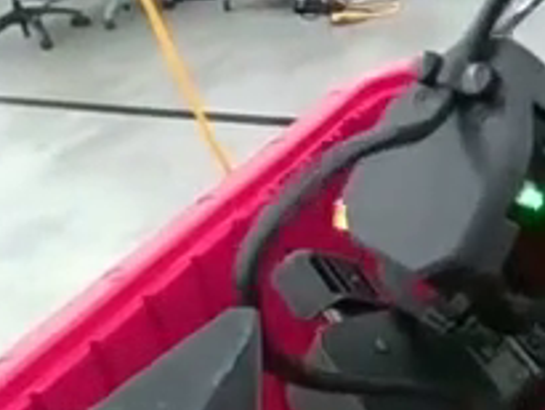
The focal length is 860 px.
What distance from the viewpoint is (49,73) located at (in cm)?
421.7

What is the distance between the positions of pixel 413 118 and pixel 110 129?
3264mm

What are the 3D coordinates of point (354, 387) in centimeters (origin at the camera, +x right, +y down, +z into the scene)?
(2.7, 5.9, 28.2)

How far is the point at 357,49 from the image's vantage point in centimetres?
359.0

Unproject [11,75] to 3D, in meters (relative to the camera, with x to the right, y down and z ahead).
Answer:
(-1.269, -0.635, 4.296)

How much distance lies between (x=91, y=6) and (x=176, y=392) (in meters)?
4.997

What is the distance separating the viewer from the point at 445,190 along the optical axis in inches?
9.76

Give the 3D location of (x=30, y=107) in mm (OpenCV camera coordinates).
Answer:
(-1061, -431, 3872)

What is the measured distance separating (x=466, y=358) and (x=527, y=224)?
6.6 cm

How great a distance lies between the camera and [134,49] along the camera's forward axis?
14.012 feet

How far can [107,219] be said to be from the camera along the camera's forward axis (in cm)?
278.8

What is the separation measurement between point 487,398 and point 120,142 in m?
3.108

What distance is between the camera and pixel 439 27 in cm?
361.0

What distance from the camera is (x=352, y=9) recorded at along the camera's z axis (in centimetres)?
403.3

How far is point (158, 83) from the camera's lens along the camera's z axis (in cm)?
378.4

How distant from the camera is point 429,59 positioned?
0.269m
